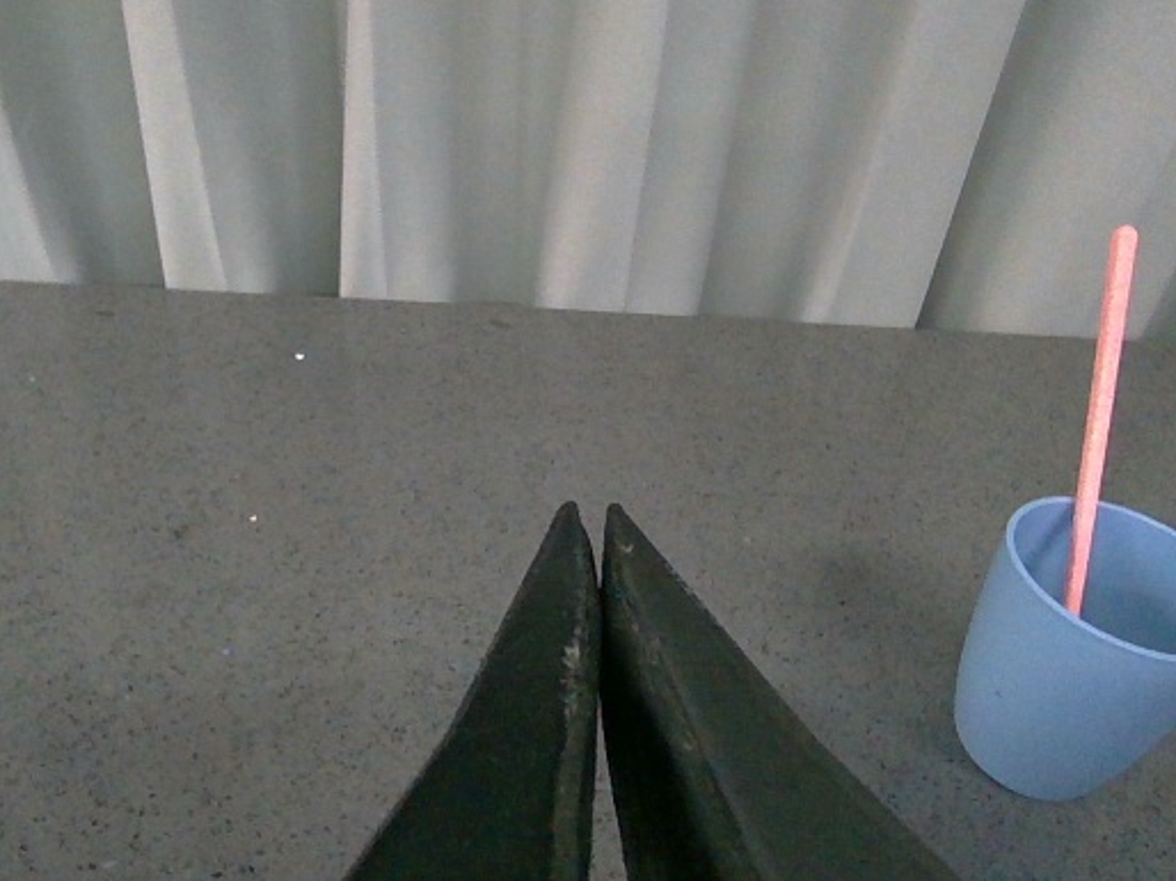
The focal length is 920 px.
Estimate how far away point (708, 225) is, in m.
0.639
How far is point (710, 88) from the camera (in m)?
0.583
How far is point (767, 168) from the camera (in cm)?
63.0
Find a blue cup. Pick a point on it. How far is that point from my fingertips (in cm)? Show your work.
Where the fingertips would meet: at (573, 537), depth: about 10.2 cm
Blue cup: at (1067, 696), depth: about 31.8 cm
Ahead = object depth - fingertip depth = 31.8 - 10.2 = 21.6 cm
Right of the fingertips: about 19.3 cm
Down from the fingertips: about 10.2 cm
Total distance = sqrt(ahead^2 + right^2 + down^2) = sqrt(21.6^2 + 19.3^2 + 10.2^2) = 30.7 cm
